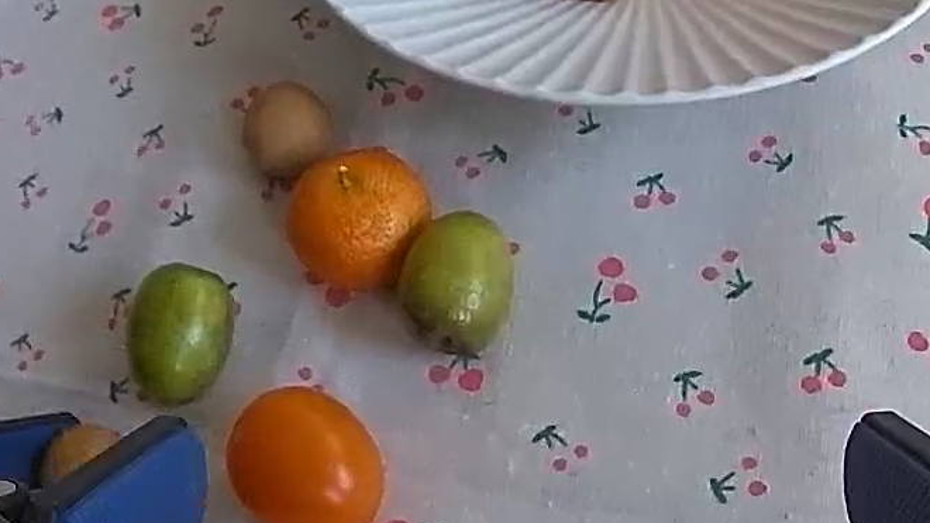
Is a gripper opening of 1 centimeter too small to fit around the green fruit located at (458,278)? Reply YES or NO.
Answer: YES.
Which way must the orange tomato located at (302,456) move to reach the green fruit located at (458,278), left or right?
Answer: right
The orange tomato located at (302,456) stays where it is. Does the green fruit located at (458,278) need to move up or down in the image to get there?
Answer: down
